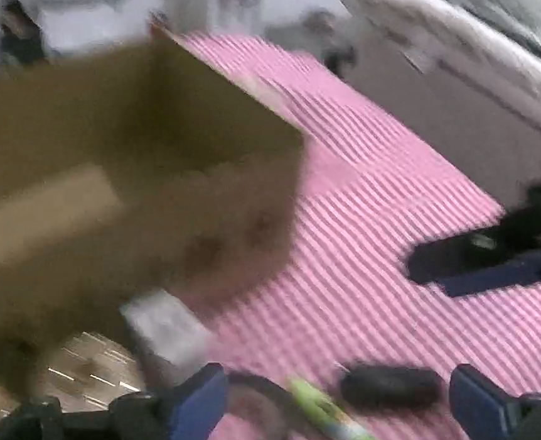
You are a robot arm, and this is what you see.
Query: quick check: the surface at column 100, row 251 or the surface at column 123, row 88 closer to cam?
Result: The surface at column 100, row 251
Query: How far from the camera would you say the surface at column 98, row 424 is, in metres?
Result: 0.091 metres
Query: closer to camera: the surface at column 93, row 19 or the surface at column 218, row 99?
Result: The surface at column 218, row 99
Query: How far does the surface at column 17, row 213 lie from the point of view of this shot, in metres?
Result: 0.349 metres
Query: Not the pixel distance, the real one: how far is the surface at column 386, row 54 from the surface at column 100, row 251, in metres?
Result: 0.700 metres
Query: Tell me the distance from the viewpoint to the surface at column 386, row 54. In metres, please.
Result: 0.764 metres
